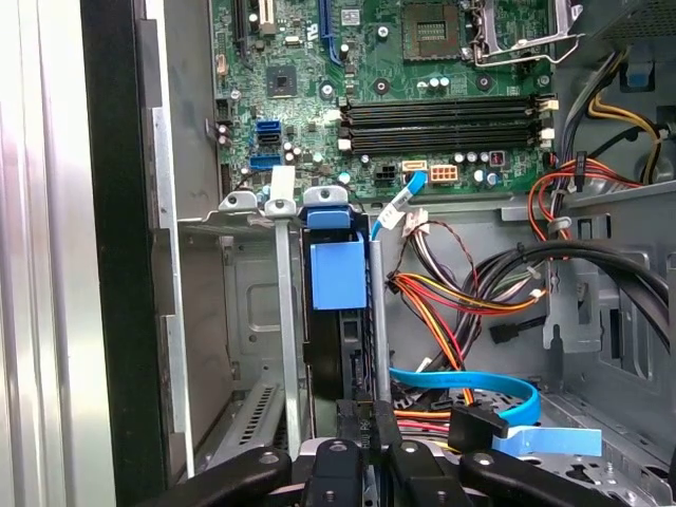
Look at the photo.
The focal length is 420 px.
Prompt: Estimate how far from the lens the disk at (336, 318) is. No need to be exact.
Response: 17 centimeters

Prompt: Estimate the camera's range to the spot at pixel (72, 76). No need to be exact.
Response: 32 centimeters

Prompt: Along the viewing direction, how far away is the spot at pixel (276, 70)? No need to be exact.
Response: 30 centimeters

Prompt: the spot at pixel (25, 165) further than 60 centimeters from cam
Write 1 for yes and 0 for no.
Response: 0

